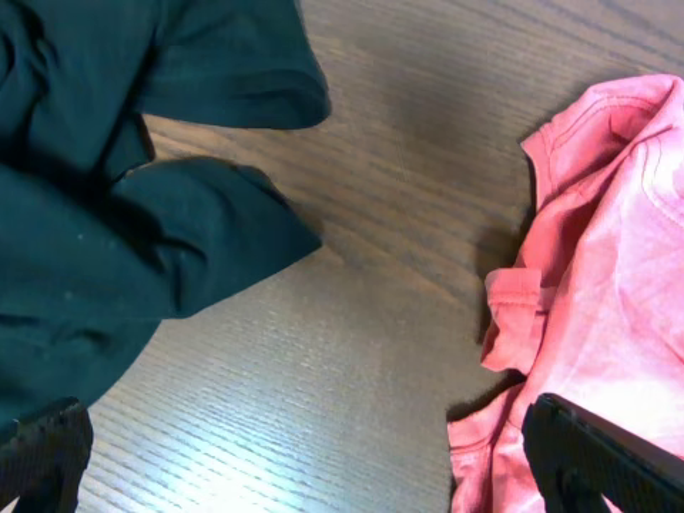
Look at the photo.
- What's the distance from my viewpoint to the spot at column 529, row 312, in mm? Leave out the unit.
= 268
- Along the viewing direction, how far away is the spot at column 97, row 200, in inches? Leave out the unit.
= 10.4
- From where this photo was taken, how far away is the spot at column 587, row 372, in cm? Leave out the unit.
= 27.2
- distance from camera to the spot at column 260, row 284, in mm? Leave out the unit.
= 280
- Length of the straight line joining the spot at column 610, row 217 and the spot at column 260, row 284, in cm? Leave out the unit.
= 20.2
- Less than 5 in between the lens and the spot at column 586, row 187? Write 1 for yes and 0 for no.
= 0
